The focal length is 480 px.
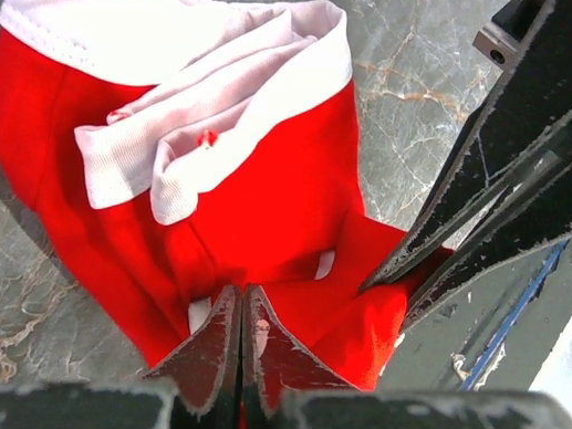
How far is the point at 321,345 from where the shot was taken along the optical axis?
0.453 feet

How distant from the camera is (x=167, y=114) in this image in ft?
0.385

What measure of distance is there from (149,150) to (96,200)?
0.018 meters

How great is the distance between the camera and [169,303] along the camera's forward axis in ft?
0.441

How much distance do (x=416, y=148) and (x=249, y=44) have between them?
0.387 ft

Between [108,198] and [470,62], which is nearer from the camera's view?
[108,198]

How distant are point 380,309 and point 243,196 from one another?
0.171 feet

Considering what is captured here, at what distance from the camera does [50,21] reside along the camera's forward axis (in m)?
0.101

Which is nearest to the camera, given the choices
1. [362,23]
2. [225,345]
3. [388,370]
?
[225,345]

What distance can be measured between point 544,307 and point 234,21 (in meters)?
0.273

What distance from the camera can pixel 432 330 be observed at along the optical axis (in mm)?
244

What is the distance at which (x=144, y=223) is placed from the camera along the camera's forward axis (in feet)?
0.411

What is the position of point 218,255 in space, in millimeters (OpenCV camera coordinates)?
(-21, 12, 142)

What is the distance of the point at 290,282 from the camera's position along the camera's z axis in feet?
0.537

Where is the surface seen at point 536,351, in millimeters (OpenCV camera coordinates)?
(155, 86, 306)

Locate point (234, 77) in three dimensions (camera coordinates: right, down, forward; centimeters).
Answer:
(-1.4, -3.6, 12.9)

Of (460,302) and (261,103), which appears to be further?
(460,302)

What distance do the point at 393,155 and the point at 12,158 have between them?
6.20 inches

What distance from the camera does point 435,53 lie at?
0.234 metres

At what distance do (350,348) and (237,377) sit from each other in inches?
2.39

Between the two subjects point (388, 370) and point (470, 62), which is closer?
point (388, 370)

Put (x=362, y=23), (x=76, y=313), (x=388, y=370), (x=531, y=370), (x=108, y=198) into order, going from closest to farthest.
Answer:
(x=108, y=198), (x=76, y=313), (x=362, y=23), (x=388, y=370), (x=531, y=370)

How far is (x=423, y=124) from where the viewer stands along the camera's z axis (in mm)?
231
